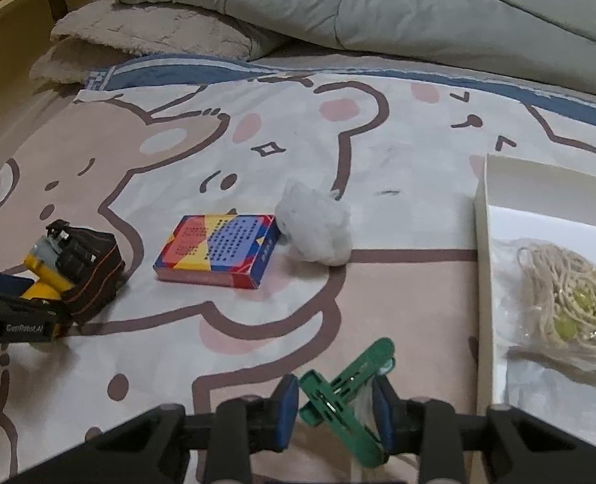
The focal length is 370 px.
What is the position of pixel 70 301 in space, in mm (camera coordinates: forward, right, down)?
(238, -172, 38)

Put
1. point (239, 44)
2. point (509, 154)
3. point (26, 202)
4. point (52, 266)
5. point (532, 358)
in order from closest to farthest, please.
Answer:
point (532, 358) → point (52, 266) → point (509, 154) → point (26, 202) → point (239, 44)

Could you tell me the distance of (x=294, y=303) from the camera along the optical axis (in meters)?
0.249

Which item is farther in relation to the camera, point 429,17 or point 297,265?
point 429,17

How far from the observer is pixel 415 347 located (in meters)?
0.216

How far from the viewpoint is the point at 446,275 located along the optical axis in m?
0.248

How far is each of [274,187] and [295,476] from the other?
0.243m

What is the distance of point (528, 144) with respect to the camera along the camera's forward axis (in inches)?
13.27

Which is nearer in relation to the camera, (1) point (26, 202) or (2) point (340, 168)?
(2) point (340, 168)

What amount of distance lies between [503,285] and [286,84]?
0.355 m

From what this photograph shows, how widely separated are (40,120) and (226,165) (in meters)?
0.525

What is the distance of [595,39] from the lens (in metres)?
0.416

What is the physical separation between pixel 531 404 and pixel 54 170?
571 mm

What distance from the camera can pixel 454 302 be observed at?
9.16 inches

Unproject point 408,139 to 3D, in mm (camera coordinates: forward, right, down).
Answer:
(354, 108, -106)

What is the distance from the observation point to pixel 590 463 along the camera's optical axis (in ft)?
0.145

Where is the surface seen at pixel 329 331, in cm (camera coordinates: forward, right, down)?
(23.0, 1.9, 5.6)

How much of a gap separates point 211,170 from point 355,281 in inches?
8.14

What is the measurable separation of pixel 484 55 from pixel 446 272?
17.66 inches

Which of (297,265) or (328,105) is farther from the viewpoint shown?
(328,105)

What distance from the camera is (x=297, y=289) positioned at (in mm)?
256

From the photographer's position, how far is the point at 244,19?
56.0 cm

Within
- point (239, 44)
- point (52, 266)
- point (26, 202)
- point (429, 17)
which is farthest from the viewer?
point (239, 44)
